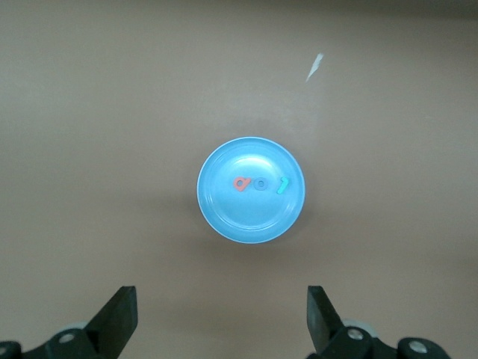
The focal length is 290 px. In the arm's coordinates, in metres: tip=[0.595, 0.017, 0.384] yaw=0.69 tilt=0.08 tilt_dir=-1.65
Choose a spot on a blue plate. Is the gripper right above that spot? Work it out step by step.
Blue plate: pixel (251, 183)
Spot straight below the gripper: (246, 186)
Error right in the picture ≈ 0.009 m
Error up in the picture ≈ 0.004 m
Picture right, in the arm's axes = (cos(yaw), sin(yaw)) = (cos(0.69), sin(0.69)) = (0.771, 0.637)
Picture up, in the arm's axes = (-sin(yaw), cos(yaw)) = (-0.637, 0.771)
Move = error right × picture right + error up × picture up = 0.009 × (0.771, 0.637) + 0.004 × (-0.637, 0.771) = (0.004, 0.009) m
New position = tip + move = (0.595, 0.017) + (0.004, 0.009) = (0.599, 0.026) m
Length of the move = √(0.004² + 0.009²) = 0.010 m
Lined up (within 0.02 m)? 0.010 < 0.02, so yes
